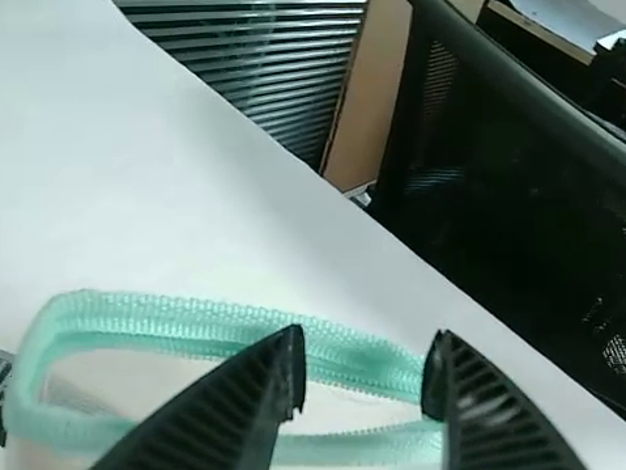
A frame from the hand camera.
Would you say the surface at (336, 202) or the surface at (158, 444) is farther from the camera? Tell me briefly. My answer is the surface at (336, 202).
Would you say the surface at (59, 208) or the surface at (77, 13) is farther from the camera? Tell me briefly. My answer is the surface at (77, 13).
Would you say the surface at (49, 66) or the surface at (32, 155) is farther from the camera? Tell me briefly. My answer is the surface at (49, 66).
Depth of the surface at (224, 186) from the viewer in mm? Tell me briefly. Its depth is about 486 millimeters.
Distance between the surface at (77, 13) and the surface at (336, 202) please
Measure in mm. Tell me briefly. About 319 millimeters, straight-line.
